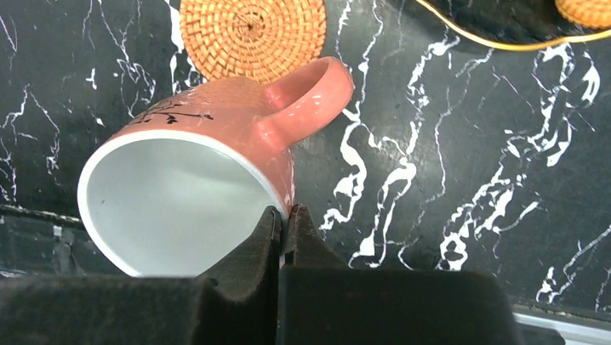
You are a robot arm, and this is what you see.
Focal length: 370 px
Prompt: 0.08 meters: is the spot at (340, 101) farther than that from the camera? Answer in JSON.
Response: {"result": true}

Prompt: What's the camera depth reading for the spot at (594, 124), in meters? Answer in JSON.
Response: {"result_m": 0.280}

Prompt: depth of the spot at (48, 26)
Measure in meters. Answer in JSON.
Response: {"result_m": 0.281}

Prompt: Need depth of the spot at (482, 316) from the camera. Measure in meters. Answer in JSON.
Response: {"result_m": 0.031}

